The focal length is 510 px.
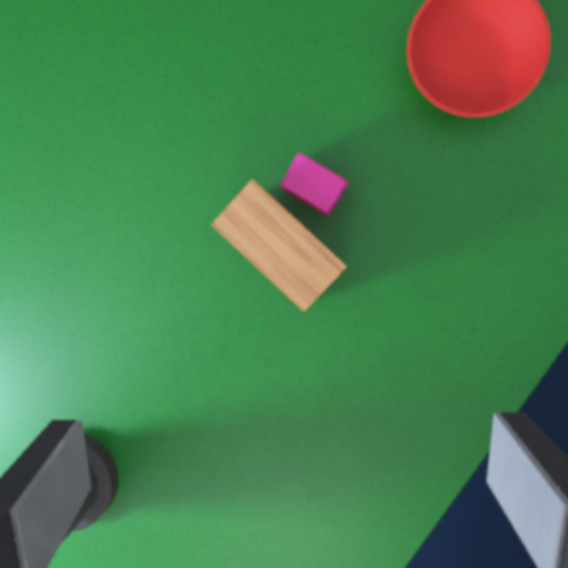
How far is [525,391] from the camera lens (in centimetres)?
44.6

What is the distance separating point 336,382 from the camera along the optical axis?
463 mm

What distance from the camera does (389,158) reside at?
444 mm

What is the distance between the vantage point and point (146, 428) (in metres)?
0.485

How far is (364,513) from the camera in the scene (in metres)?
0.468

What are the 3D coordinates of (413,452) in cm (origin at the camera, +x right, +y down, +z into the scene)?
(11.7, 15.2, 45.9)

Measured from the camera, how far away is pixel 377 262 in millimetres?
452

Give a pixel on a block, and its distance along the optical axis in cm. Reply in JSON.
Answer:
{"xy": [278, 244], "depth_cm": 38.4}

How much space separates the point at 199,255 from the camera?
1.536 ft

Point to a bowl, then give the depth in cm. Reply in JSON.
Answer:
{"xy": [478, 46], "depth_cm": 42.7}

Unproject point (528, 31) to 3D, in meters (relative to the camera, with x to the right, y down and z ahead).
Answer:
(0.198, -0.205, 0.410)

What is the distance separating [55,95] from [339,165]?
0.895ft

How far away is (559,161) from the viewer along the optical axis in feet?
1.410
